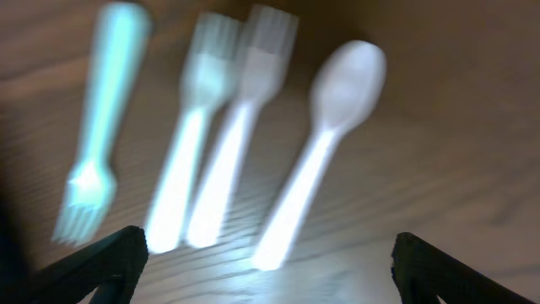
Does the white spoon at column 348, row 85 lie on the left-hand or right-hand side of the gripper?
Right.
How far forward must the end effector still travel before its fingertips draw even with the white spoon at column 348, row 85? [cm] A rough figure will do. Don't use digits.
Ten centimetres.
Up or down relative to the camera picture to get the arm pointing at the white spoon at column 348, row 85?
Up.
